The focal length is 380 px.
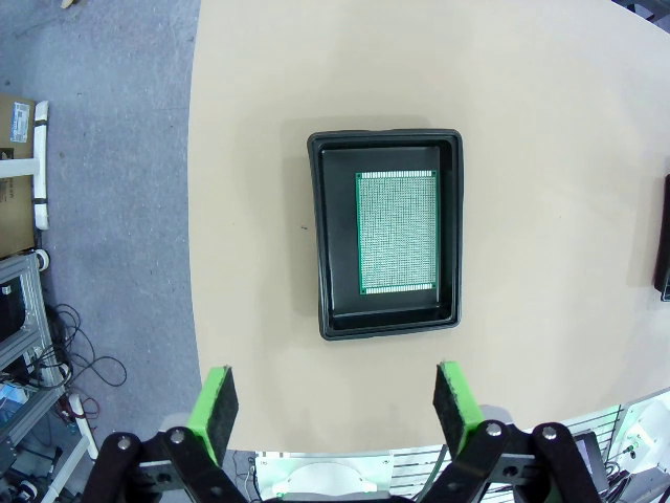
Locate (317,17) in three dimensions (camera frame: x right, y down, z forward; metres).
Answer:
(-0.017, -0.226, 0.307)

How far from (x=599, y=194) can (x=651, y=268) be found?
0.17 m

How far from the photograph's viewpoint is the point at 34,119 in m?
1.01

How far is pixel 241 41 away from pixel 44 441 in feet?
7.08

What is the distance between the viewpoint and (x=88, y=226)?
115.3 cm

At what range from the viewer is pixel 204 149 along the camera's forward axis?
32.9 centimetres

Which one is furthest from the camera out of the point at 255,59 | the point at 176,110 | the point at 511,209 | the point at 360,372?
the point at 176,110

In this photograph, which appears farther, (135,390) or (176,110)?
(135,390)

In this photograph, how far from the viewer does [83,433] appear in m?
1.36

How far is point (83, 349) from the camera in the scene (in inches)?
49.96

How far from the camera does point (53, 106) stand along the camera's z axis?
1027 mm

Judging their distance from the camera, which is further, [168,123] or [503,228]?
[168,123]

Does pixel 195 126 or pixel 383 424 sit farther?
pixel 383 424

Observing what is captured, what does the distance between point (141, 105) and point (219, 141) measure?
0.99 metres

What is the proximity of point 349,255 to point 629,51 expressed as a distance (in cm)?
46.0

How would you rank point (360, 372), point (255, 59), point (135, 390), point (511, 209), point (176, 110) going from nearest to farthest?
point (255, 59) → point (511, 209) → point (360, 372) → point (176, 110) → point (135, 390)

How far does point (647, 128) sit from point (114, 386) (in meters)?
1.78

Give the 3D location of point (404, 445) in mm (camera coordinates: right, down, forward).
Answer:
(87, 237, 428)

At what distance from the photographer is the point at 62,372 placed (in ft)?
3.98

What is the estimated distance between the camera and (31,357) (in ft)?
3.51

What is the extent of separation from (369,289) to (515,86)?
10.38 inches

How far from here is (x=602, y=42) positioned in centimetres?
32.6

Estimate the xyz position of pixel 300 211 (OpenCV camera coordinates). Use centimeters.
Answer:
(-3.2, -4.2, 35.0)
